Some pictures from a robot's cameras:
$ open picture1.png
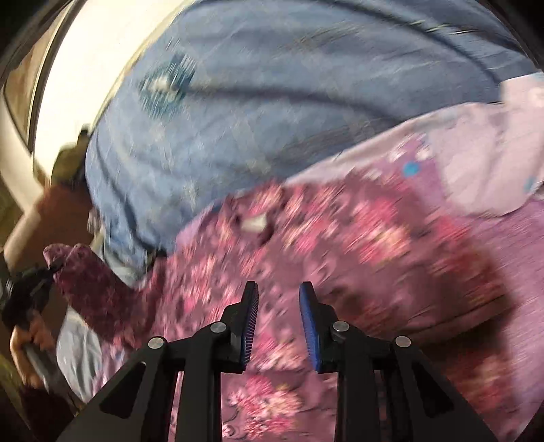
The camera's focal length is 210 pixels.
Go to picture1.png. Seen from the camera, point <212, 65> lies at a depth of 8.8 inches.
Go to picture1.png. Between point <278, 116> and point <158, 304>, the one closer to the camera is point <278, 116>.
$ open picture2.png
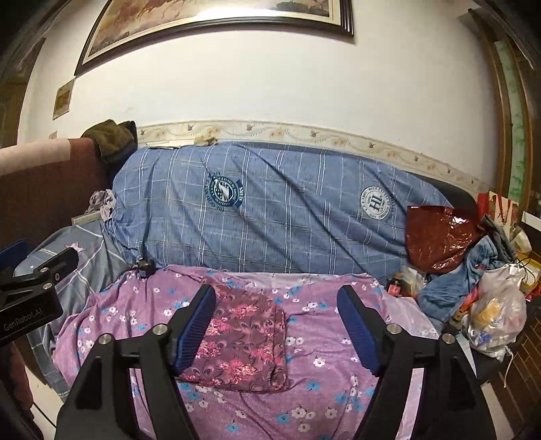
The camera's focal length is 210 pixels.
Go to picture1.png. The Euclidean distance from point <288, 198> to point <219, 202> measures 5.1 inches.
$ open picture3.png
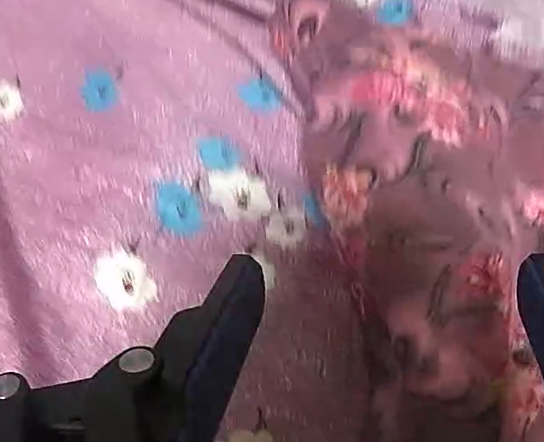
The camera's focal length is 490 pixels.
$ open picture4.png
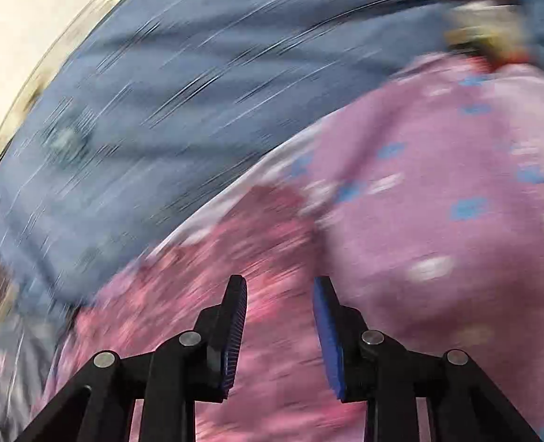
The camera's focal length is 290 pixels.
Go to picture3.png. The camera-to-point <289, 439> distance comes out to 6.3 inches.
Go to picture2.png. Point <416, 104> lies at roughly 32.0 inches from the camera.
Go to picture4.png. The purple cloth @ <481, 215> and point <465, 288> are 2.3 inches apart.
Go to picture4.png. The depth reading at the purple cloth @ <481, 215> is 6.8 inches.
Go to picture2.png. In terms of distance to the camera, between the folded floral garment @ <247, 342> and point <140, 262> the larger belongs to point <140, 262>.
